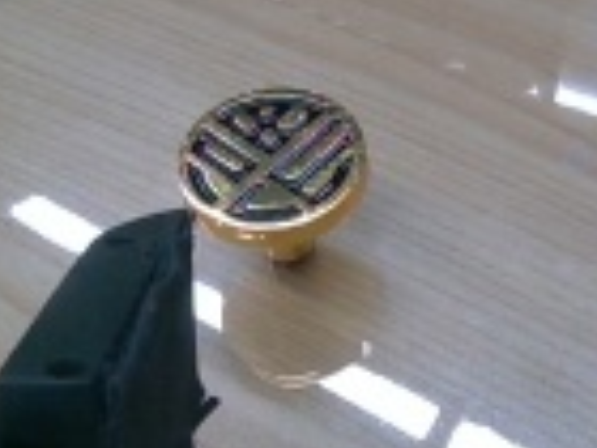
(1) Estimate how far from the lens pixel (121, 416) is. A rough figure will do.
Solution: It's 3 in away.
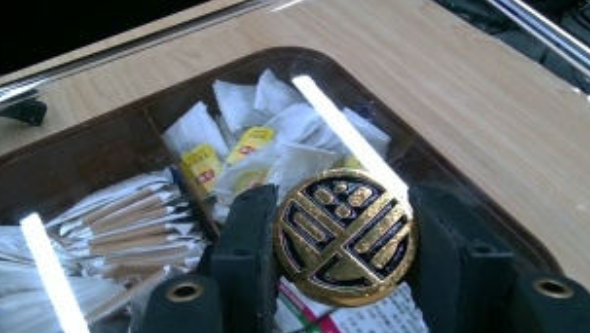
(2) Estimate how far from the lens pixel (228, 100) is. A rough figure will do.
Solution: It's 12 in away.
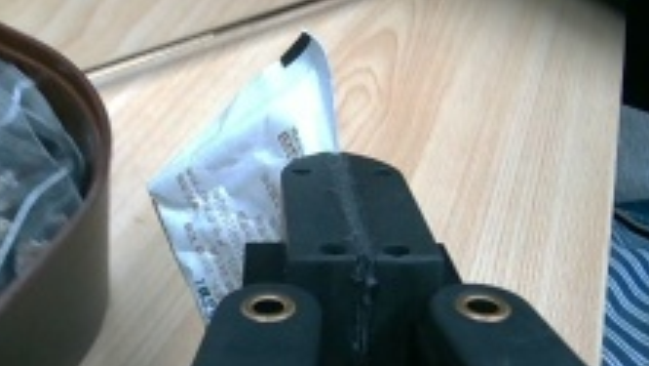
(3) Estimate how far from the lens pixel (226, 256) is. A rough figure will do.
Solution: It's 6 in away.
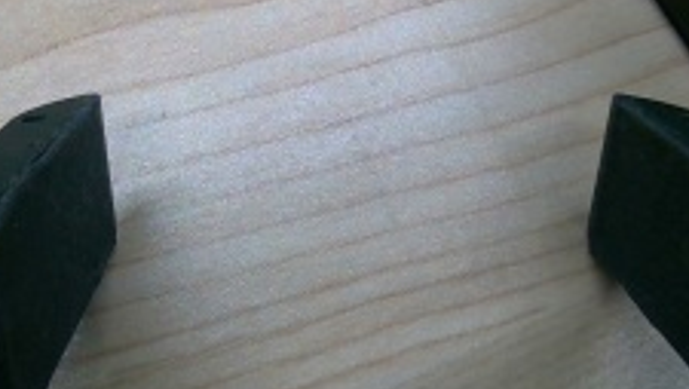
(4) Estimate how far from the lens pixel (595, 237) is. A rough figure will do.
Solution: It's 4 in away.
